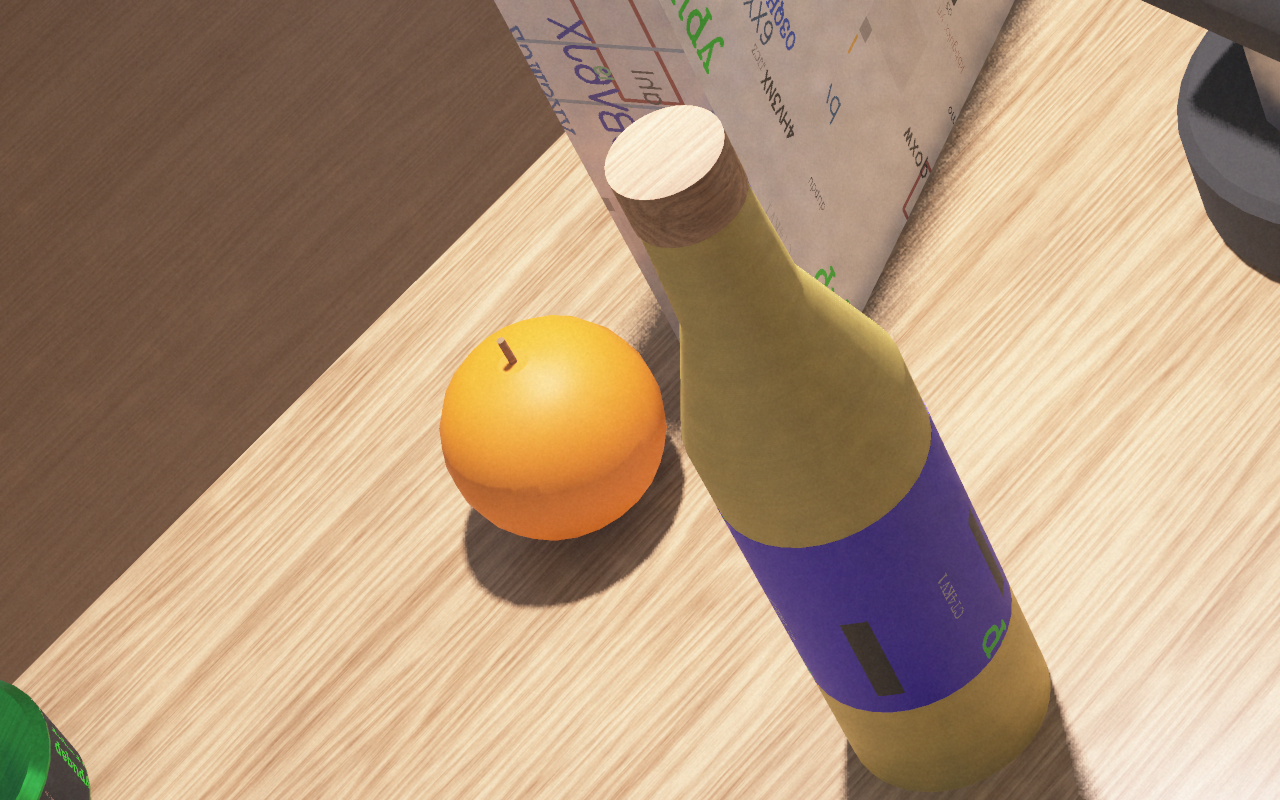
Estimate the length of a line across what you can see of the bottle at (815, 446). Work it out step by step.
Real span ≈ 5.9 cm
Endpoints: (711, 496), (920, 396)
Span in the image = √((920 − 711)² + (496 − 396)²) = 232 px
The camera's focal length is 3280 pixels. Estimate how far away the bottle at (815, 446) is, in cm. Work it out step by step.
Distance from the camera = focal length × real span / span in the image = 3280 × 5.9 / 232 = 83.4 cm
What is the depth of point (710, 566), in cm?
99.4
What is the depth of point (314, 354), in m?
2.567
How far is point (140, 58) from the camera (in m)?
2.898
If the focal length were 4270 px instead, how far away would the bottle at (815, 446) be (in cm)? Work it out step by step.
Distance from the camera = focal length × real span / span in the image = 4270 × 5.9 / 232 = 108.6 cm
